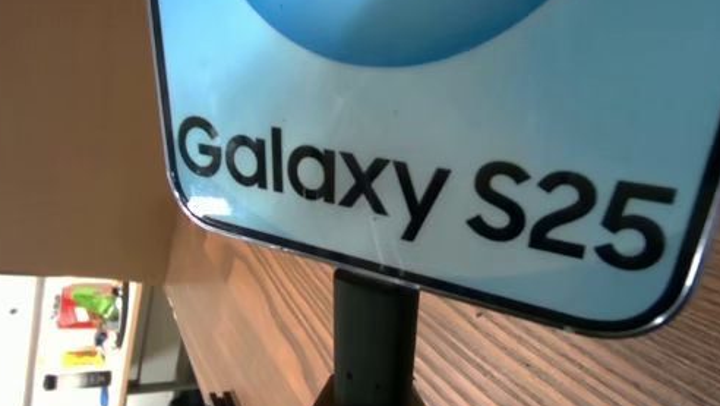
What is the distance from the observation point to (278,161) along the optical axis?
0.065 metres

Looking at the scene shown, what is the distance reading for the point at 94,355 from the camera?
6.164 ft

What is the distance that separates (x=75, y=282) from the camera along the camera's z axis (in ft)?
5.870

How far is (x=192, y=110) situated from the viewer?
6.9 centimetres

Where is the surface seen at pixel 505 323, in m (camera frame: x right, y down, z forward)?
(0.057, 0.047, 0.181)

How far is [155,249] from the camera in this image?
730 millimetres

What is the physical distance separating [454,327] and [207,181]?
6.21 inches

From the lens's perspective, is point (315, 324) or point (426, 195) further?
point (315, 324)

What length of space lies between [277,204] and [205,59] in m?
0.022

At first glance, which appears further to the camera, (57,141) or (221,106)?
(57,141)

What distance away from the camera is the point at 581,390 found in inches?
5.95

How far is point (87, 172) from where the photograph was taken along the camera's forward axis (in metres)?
0.649

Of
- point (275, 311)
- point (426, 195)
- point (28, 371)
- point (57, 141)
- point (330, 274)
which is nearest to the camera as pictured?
point (426, 195)

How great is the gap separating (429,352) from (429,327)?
11mm

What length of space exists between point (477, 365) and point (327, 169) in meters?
0.156

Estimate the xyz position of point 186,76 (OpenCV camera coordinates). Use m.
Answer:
(-0.024, -0.018, 0.068)

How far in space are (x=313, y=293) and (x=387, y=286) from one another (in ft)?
0.849

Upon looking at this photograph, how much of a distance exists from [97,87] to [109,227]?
198 mm

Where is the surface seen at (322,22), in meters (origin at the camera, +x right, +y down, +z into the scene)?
(-0.004, -0.021, 0.056)

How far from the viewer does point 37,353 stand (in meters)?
1.841

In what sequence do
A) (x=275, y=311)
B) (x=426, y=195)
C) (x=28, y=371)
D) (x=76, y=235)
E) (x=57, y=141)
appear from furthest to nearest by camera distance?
1. (x=28, y=371)
2. (x=76, y=235)
3. (x=57, y=141)
4. (x=275, y=311)
5. (x=426, y=195)

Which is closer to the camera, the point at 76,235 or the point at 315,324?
the point at 315,324

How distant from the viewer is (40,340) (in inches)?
71.98
